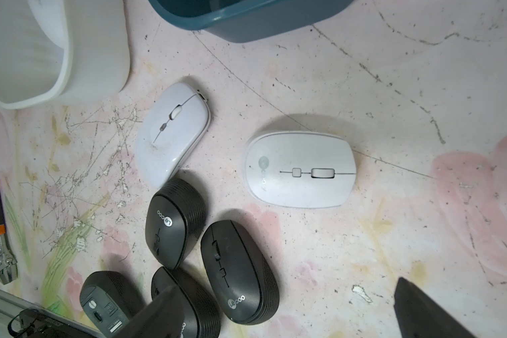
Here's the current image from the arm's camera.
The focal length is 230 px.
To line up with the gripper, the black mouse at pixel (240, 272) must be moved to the right in this image.
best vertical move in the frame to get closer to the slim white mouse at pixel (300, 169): up
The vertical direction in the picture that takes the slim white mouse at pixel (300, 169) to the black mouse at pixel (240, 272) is down.
